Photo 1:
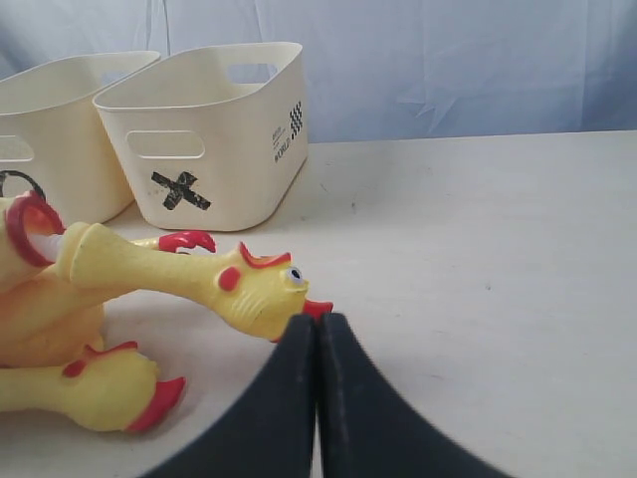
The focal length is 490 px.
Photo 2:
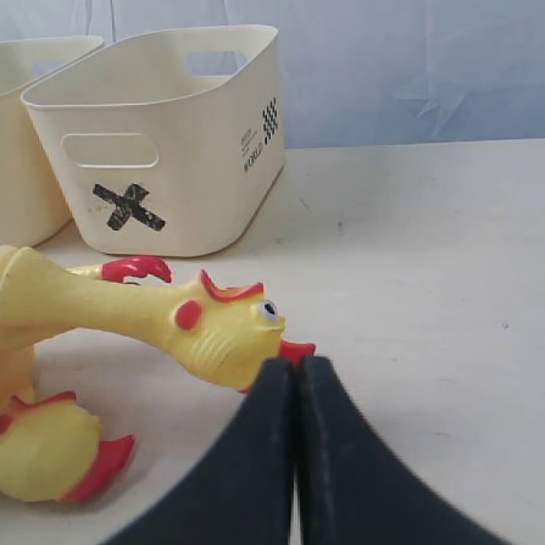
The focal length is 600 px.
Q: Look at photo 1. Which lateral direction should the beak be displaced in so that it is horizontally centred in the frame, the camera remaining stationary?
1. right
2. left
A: 1
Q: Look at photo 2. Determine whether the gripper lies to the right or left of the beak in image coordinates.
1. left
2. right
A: 2
